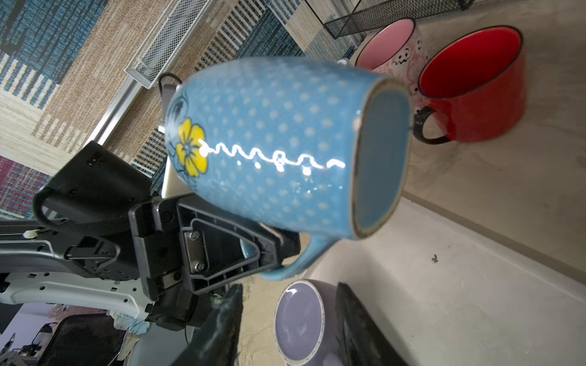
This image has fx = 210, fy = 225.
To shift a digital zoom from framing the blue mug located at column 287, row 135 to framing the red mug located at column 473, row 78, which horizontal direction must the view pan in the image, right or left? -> right
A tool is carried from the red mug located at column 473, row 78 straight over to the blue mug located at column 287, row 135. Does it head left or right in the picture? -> left
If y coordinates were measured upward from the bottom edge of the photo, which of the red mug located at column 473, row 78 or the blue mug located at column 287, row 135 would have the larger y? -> the red mug
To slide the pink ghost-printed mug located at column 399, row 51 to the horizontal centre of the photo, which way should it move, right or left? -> left
